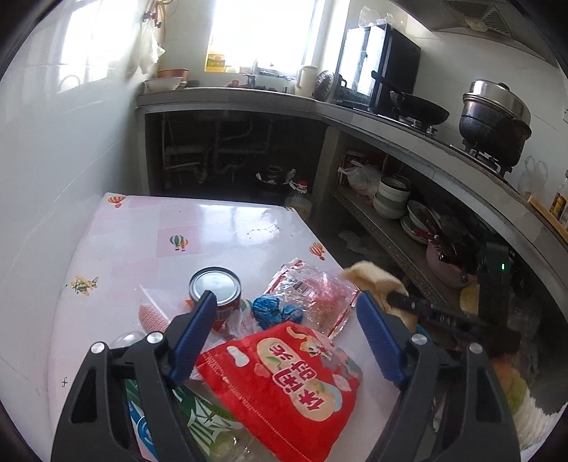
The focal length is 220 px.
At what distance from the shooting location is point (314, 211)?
124.5cm

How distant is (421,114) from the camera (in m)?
0.664

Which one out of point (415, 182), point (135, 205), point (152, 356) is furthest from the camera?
point (415, 182)

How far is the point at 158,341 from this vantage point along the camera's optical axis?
6.9 cm

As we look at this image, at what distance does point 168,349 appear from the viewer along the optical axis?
2.76 inches

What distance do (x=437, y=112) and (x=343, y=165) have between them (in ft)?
1.848

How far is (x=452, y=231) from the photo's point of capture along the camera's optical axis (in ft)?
2.340

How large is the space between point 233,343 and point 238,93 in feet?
3.610

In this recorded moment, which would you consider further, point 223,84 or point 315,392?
point 223,84

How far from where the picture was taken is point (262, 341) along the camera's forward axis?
0.668 feet

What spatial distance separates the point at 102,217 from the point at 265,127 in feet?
3.831

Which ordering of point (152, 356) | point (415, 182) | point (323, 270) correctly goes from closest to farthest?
point (152, 356), point (323, 270), point (415, 182)

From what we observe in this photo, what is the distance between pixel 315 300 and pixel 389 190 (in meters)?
0.719

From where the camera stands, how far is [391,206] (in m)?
0.866

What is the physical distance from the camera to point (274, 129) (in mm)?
1331

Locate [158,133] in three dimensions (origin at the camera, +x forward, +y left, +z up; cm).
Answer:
(111.5, 79.9, 67.9)

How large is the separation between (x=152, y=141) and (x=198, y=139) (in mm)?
369

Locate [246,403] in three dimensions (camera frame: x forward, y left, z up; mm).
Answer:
(129, 27, -125)

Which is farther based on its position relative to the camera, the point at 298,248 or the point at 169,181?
the point at 169,181

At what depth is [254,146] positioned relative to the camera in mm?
1380

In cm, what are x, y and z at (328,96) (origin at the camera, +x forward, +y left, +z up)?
(128.2, -32.5, 100.9)

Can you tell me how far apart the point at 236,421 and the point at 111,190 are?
0.808m

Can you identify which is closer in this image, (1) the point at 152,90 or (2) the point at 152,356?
(2) the point at 152,356
